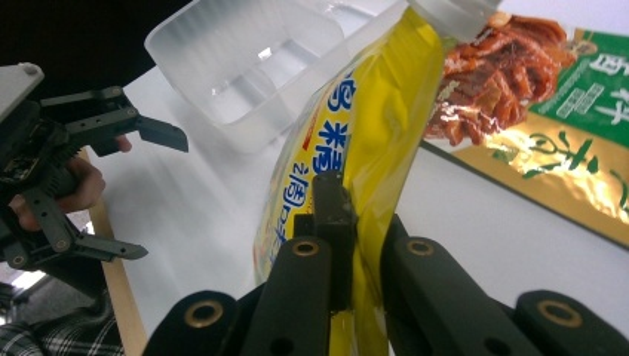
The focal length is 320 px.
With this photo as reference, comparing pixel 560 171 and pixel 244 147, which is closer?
pixel 560 171

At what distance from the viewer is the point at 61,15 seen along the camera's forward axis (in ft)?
3.171

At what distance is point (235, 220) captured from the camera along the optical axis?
0.279 metres

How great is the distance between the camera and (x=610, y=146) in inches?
8.03

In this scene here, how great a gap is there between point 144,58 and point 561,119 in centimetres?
130.6

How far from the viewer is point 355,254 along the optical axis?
8.1 cm

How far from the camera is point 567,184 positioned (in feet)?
0.667

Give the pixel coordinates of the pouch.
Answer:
(349,140)

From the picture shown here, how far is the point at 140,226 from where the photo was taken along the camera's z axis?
0.309 meters

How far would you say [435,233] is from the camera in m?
0.221

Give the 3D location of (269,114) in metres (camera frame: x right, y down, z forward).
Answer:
(-0.039, -0.054, 0.279)

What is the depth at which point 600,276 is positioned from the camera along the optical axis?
0.179 m

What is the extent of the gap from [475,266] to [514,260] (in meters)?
0.023

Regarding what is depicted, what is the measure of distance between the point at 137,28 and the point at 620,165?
1.318 metres

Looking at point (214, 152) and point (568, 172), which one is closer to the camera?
point (568, 172)

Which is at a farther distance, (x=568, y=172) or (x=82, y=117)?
(x=82, y=117)

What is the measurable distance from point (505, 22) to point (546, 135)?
0.134 metres

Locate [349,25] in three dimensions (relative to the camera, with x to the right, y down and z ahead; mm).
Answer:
(41, -177, 375)
